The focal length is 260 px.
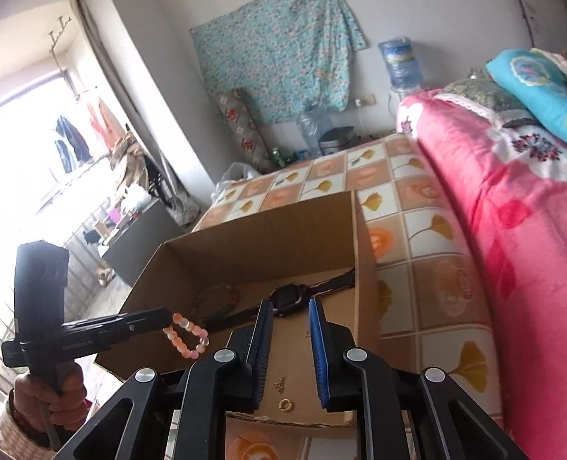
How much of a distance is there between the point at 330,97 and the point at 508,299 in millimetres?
1953

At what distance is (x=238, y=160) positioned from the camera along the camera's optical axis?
214.8 centimetres

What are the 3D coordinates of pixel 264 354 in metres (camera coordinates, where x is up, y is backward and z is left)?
(-0.045, -0.084, 0.007)

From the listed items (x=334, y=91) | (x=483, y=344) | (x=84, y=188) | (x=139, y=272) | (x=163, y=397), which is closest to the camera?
(x=163, y=397)

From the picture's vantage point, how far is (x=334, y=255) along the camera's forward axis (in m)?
0.314

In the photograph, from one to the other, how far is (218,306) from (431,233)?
0.326 m

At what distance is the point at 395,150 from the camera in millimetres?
509

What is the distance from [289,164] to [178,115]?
997 mm

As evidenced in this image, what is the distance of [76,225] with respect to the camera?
1.925 metres

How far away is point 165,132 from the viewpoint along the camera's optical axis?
1.659 m

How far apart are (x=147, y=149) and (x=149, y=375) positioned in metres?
2.078

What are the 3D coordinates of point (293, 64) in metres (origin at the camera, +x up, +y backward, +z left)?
(1.297, -1.675, -0.064)

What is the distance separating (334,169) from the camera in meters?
0.575

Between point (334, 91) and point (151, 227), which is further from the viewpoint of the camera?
point (334, 91)

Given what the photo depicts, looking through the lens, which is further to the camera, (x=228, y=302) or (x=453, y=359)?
(x=228, y=302)

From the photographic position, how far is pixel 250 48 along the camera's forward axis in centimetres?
163.9

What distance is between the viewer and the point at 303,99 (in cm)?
184.9
